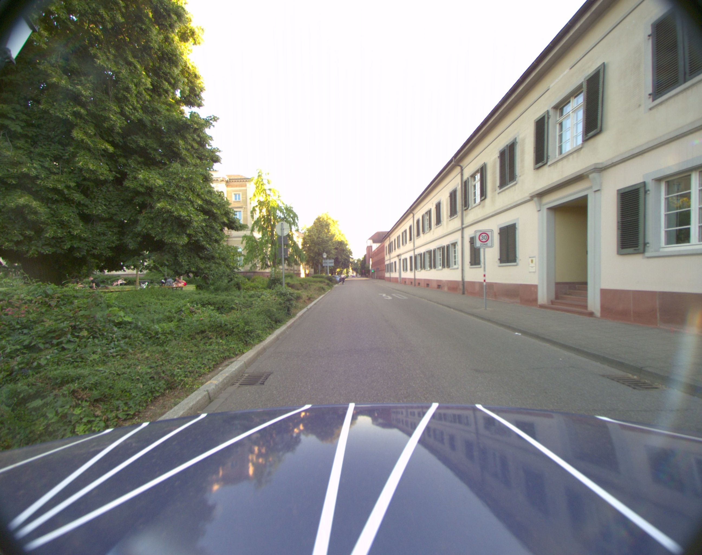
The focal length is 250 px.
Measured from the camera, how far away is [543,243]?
8598mm

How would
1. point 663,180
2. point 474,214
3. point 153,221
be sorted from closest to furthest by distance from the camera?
point 663,180 → point 153,221 → point 474,214

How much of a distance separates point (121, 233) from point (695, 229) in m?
14.9

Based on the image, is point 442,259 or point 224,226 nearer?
point 224,226

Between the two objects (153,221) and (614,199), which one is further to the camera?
(153,221)

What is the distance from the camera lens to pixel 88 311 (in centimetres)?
375

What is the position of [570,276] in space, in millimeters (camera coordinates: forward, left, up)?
(8503, -7515, 144)

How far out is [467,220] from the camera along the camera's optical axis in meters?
14.4

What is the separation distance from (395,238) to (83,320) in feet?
120

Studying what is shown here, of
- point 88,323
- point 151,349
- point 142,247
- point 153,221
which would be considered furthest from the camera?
point 142,247

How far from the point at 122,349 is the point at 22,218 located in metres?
6.25

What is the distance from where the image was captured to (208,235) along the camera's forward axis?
9333 mm

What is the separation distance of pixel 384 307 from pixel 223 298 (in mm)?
7152

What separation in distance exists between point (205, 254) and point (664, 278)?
42.4ft

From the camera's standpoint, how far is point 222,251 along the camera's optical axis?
11.9m

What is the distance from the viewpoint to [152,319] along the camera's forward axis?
233 inches

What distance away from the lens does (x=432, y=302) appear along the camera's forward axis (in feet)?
44.4

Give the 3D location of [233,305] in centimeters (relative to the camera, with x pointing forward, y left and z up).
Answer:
(744, 358, -77)

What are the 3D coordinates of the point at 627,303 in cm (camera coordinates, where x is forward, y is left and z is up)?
(601, -671, -56)

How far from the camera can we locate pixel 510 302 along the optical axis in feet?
34.4

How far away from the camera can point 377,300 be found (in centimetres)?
1500

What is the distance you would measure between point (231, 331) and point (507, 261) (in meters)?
11.0

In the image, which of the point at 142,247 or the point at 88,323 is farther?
the point at 142,247
